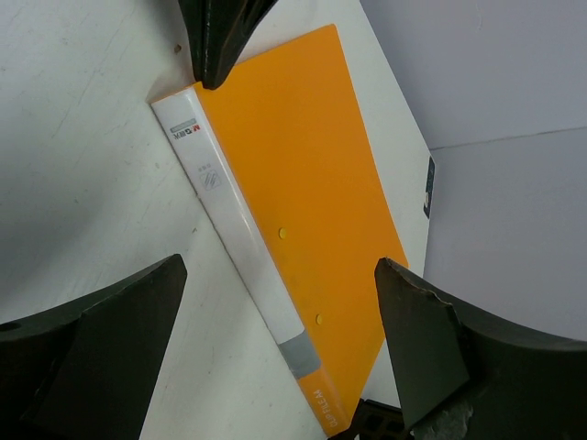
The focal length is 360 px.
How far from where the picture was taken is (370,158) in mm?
398

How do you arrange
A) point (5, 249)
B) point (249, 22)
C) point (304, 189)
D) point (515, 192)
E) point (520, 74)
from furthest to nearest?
1. point (515, 192)
2. point (520, 74)
3. point (304, 189)
4. point (249, 22)
5. point (5, 249)

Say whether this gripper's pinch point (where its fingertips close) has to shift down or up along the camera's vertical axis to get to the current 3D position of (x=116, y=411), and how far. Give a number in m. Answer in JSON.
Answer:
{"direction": "down", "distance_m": 0.033}

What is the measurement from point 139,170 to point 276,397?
18.8 cm

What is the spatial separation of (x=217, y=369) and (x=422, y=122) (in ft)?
1.752

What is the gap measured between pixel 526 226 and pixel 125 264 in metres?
0.552

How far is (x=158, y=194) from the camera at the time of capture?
189mm

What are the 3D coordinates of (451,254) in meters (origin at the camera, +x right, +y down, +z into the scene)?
(0.251, 0.046, 0.568)

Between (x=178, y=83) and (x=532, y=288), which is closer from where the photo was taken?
(x=178, y=83)

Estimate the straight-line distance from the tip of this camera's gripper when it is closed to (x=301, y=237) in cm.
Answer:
12.7

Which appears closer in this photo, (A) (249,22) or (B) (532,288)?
(A) (249,22)

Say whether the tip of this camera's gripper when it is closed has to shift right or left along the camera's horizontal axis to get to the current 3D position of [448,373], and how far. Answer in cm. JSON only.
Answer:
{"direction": "right", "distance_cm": 4.2}

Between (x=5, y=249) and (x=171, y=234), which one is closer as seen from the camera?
(x=5, y=249)

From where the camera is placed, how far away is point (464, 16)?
0.426 metres

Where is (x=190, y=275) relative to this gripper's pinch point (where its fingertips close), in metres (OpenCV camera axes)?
(-0.053, 0.012, 0.055)

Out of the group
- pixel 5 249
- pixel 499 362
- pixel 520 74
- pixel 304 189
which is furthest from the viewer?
pixel 520 74

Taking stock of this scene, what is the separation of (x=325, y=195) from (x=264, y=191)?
0.084m

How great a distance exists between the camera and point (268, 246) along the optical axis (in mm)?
241

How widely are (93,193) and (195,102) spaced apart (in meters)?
0.071

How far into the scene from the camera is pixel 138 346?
108 mm

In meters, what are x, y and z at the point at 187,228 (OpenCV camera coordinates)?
(-0.060, 0.002, 0.203)

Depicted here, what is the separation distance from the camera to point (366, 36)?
41.2 cm

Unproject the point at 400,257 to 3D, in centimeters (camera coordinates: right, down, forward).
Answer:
(13.8, 4.1, 46.5)

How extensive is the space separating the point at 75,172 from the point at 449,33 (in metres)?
0.470

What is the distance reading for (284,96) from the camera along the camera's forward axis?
0.877 ft

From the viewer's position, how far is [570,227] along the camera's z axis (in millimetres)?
494

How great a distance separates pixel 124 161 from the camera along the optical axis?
0.174 m
